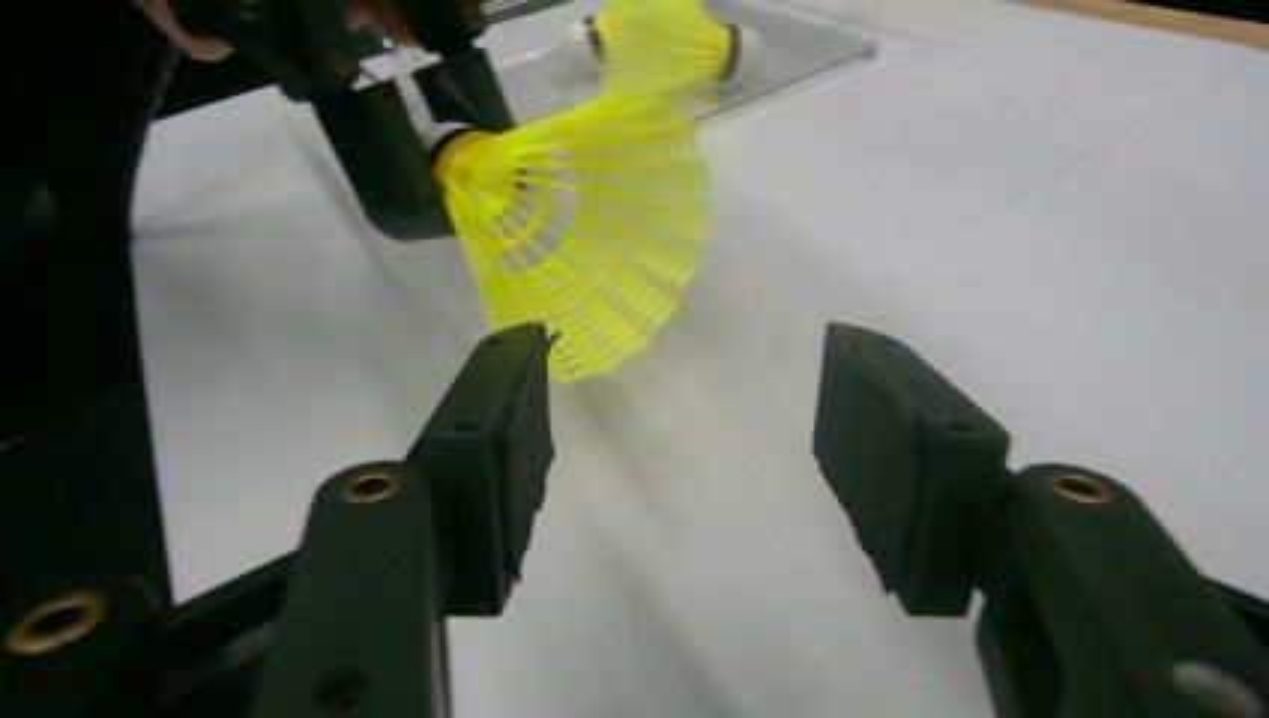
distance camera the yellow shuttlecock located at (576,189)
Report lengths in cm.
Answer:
17.1
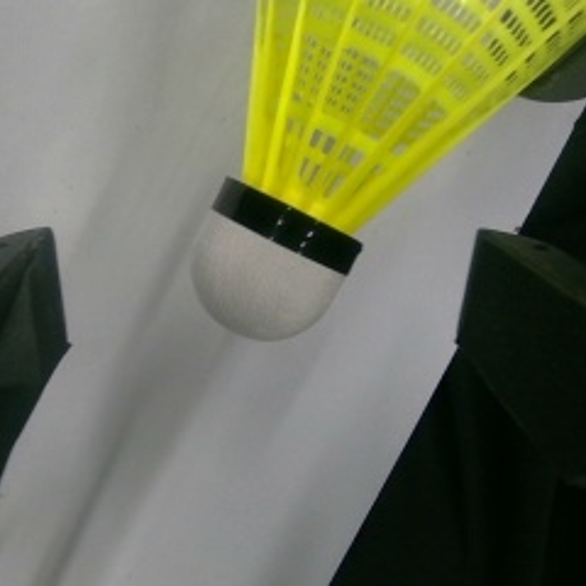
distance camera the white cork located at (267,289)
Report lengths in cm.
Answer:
8.6
